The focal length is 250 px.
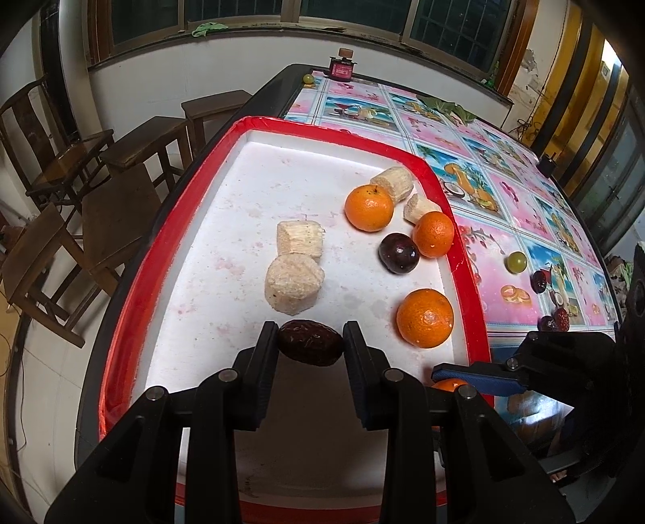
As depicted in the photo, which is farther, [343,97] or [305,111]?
[343,97]

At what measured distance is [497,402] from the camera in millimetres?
126

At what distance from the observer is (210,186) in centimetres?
18.0

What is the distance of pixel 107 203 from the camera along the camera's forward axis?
549 millimetres

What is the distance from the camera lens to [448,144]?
35.5 centimetres

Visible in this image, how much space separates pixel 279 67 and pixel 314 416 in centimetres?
145.5

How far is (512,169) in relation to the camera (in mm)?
383

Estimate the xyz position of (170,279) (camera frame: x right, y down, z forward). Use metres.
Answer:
(-0.086, 0.009, 0.137)

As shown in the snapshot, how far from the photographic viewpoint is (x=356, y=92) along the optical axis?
1.448ft

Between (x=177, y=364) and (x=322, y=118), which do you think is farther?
(x=322, y=118)

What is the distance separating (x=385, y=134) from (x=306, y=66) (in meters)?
0.47

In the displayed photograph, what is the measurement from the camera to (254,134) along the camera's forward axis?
0.23m

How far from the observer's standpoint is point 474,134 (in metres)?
0.45

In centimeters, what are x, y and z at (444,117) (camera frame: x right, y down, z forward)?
(33.3, -36.3, 46.8)

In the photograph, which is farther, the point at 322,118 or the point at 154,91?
the point at 154,91

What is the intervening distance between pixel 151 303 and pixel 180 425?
78 mm

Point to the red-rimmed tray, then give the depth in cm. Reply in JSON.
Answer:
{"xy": [152, 273], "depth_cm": 11.9}

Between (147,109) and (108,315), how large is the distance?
1709mm

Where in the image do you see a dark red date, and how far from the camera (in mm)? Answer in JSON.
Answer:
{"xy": [311, 342], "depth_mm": 108}
